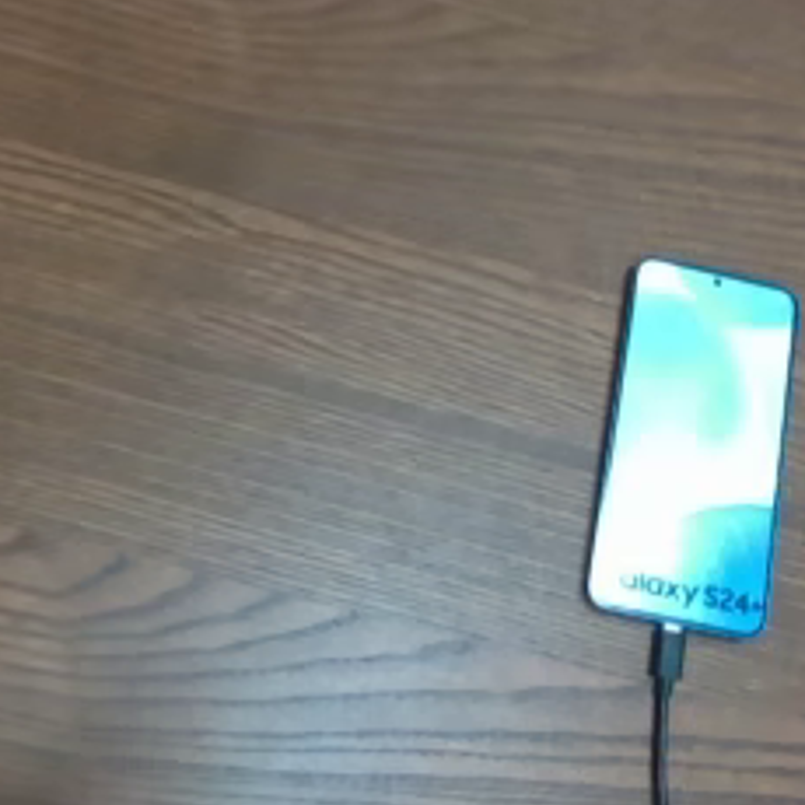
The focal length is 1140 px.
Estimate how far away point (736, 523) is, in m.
0.47
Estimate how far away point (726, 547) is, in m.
0.47
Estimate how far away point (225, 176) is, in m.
0.49
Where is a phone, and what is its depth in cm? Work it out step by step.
Position in the image: (705, 358)
Opposite edges: (674, 625), (717, 274)
Apparent size = √((717 − 674)² + (625 − 274)²) = 354 px
Real size ≈ 15.5 cm
Depth = focal length × real size / apparent size = 1140 × 15.5 / 354 = 49.9 cm
